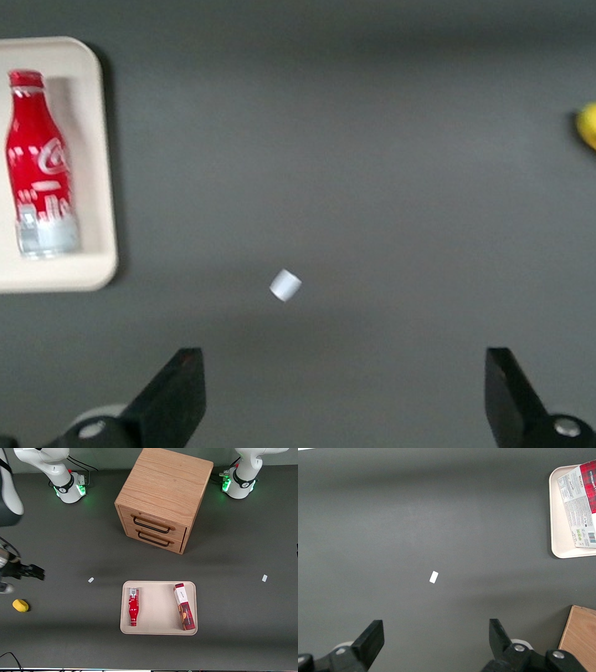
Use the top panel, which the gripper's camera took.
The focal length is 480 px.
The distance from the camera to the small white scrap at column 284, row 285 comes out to twenty inches.
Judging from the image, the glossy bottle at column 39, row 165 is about eight inches long.
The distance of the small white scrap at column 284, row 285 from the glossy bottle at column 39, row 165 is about eleven inches.
